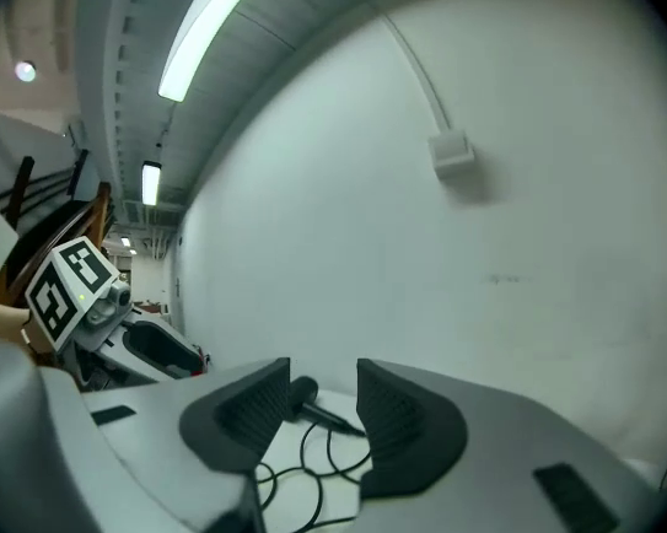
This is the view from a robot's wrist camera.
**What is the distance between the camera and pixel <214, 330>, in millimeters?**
1236 millimeters

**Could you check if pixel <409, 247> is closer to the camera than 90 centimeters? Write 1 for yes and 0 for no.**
1

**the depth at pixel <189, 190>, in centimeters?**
239.7 centimeters

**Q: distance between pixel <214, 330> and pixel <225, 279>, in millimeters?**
504 millimeters

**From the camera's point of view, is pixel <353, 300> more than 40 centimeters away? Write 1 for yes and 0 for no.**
1

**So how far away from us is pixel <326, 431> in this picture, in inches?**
12.4 inches

